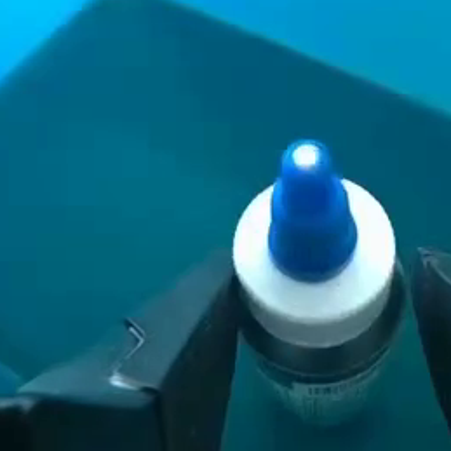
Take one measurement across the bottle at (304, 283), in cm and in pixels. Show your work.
Physical span ~ 2.6 cm
Edges: (241, 292), (398, 271)
Apparent span = sqrt((398 - 241)**2 + (292 - 271)**2) = 158 px
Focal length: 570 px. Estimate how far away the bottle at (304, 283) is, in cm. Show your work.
Depth = focal length * physical span / apparent span = 570 * 2.6 / 158 = 9.4 cm
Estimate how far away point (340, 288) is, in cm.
9.0
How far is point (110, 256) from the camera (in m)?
0.202
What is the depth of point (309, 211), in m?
0.082
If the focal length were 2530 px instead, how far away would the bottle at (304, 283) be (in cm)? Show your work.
Depth = focal length * physical span / apparent span = 2530 * 2.6 / 158 = 41.6 cm
